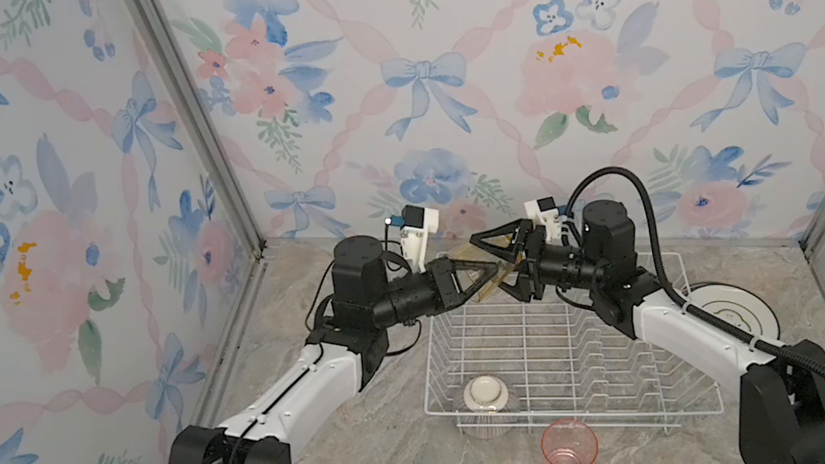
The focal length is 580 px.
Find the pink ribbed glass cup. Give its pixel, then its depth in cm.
(573, 449), 92.9 cm
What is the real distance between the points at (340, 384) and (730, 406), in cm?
68.4
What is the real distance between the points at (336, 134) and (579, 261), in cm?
55.3
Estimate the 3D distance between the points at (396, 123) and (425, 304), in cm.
45.6
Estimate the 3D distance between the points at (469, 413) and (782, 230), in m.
0.813
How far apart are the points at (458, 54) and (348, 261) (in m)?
0.483
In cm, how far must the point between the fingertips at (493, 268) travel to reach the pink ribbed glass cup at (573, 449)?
33.1
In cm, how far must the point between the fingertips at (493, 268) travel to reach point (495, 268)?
1.1
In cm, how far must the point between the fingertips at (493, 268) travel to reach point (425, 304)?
11.8
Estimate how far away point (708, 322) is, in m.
0.641
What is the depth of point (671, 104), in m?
1.028
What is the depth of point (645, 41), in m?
0.940
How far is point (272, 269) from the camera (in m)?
1.202
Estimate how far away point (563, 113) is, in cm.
104.6
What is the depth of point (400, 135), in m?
1.073
